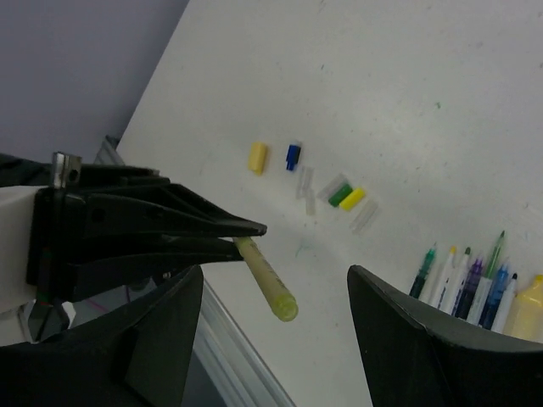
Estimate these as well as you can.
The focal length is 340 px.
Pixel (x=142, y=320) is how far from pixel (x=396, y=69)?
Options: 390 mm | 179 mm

390 mm

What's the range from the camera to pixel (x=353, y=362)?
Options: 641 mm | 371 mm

371 mm

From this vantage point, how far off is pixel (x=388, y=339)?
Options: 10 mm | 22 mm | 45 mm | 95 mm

95 mm

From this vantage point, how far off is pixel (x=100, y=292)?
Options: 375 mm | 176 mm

176 mm

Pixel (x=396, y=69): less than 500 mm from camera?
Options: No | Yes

Yes

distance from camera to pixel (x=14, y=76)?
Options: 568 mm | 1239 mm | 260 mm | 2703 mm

568 mm

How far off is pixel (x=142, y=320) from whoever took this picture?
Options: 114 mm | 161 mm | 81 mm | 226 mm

81 mm

